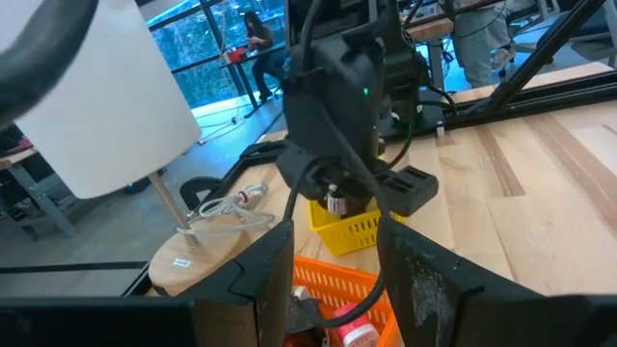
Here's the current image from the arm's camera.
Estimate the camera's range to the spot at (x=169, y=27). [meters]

The camera is 4.323 m from the spot at (x=169, y=27).

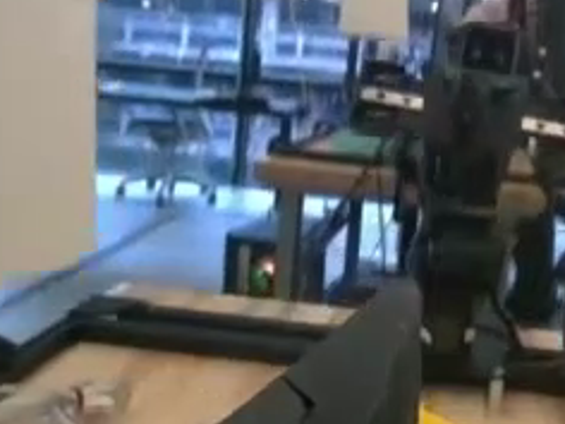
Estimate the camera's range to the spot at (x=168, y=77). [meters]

The camera is 4.548 m from the spot at (x=168, y=77).

